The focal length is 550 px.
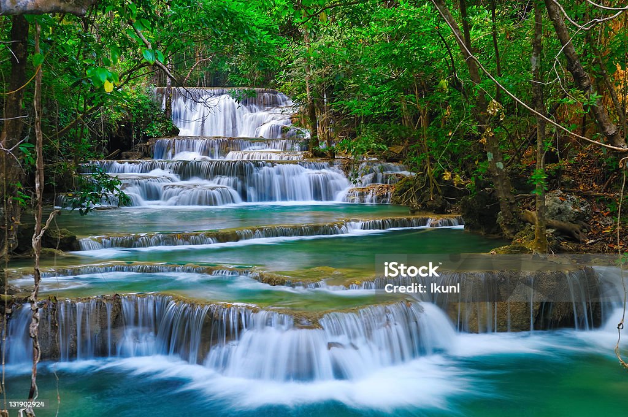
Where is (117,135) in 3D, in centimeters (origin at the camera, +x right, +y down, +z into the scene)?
(-808, -299, 2280)

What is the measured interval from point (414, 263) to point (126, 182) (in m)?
11.2

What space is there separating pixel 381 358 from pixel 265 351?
4.21 feet

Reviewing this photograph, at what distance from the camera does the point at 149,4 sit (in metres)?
6.19

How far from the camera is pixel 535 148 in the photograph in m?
11.6

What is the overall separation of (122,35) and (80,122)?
3626 mm

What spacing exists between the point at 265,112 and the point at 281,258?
2053cm

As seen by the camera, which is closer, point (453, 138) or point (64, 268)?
point (64, 268)

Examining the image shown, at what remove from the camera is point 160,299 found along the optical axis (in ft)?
21.1

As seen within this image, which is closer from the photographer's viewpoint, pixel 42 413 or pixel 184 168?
pixel 42 413

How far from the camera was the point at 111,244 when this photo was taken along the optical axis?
982 cm

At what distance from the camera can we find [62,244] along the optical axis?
30.6ft

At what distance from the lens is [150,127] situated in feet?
78.4

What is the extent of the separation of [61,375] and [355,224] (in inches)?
283

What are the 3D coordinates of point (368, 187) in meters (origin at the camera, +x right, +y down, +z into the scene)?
(1.70, -0.64, 17.17)

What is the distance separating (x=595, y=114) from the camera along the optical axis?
605 centimetres

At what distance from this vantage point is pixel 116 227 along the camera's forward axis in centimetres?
1140

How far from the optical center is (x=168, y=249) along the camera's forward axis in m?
9.81

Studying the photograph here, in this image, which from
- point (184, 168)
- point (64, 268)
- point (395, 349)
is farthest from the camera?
point (184, 168)

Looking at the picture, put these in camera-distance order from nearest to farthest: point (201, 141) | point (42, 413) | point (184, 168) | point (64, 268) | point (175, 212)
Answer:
point (42, 413) → point (64, 268) → point (175, 212) → point (184, 168) → point (201, 141)

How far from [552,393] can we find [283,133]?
20984mm

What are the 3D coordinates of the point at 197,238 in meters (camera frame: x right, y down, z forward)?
(-2.16, 0.56, 10.24)
